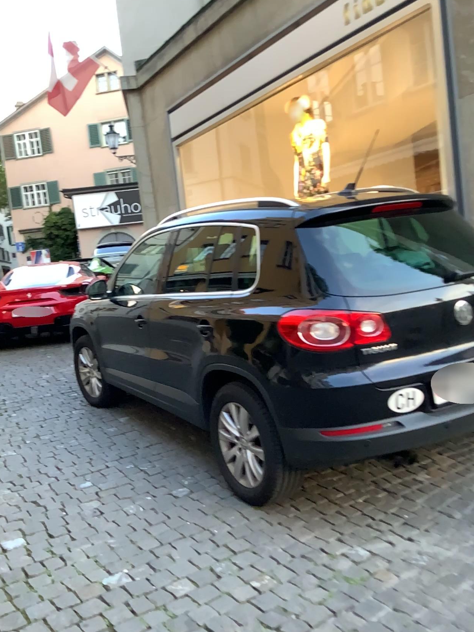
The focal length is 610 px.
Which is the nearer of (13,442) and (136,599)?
(136,599)

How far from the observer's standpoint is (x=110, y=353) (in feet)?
15.9

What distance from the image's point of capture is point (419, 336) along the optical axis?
2921mm

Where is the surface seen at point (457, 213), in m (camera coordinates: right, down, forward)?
(1.56, -0.73, 4.33)

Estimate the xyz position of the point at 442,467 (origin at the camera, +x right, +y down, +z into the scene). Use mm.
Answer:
(1208, 892, 3571)

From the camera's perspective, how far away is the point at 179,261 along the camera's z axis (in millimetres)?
4030

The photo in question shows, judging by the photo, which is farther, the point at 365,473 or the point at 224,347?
the point at 365,473

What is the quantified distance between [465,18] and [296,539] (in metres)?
3.44

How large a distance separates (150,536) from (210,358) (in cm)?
100

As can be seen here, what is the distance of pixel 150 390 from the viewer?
174 inches

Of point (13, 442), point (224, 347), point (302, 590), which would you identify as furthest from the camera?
point (13, 442)

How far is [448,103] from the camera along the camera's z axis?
13.8ft

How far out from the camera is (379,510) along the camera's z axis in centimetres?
310

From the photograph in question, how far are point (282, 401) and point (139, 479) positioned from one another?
1.31 m

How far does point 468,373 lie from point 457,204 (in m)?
1.77

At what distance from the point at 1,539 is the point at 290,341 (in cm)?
175

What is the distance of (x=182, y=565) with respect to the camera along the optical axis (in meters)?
2.71

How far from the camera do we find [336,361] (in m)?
2.85

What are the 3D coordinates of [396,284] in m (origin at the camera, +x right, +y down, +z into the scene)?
(0.76, -0.15, 2.89)

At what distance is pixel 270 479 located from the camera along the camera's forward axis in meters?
3.19

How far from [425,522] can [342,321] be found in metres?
1.07

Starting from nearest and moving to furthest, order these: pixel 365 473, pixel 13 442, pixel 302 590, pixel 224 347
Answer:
pixel 302 590
pixel 224 347
pixel 365 473
pixel 13 442

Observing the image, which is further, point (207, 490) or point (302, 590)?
point (207, 490)
